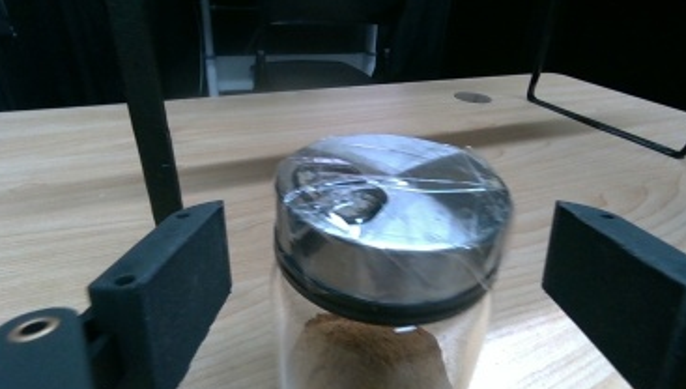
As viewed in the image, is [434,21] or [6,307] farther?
[434,21]

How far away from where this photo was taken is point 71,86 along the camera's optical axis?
1700 mm

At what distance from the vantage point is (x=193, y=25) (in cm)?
172.8

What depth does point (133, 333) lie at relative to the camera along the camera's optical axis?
0.218ft

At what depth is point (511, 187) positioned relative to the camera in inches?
10.64

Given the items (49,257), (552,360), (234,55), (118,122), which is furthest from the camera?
(234,55)

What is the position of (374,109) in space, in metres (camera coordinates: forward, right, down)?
(0.400, 0.031, -0.084)

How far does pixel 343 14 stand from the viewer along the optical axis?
45.86 inches

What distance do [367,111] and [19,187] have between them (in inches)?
10.91

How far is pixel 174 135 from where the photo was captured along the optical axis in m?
0.319

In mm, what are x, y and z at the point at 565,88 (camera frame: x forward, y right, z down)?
(526, 290, -138)

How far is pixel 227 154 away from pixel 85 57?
1777 millimetres

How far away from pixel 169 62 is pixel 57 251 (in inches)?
71.23

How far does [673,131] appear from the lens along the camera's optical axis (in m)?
0.404

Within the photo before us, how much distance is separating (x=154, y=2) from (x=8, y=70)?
70.9 cm

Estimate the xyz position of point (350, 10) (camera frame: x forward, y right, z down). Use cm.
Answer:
(116.6, 2.2, -52.8)

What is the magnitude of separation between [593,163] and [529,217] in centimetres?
12.4

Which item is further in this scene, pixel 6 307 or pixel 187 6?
pixel 187 6

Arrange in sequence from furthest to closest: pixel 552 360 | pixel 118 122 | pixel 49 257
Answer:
pixel 118 122, pixel 49 257, pixel 552 360

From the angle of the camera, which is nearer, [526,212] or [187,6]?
[526,212]

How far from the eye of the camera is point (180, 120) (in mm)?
346

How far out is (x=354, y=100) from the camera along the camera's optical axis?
420mm

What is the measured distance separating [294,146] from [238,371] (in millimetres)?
196
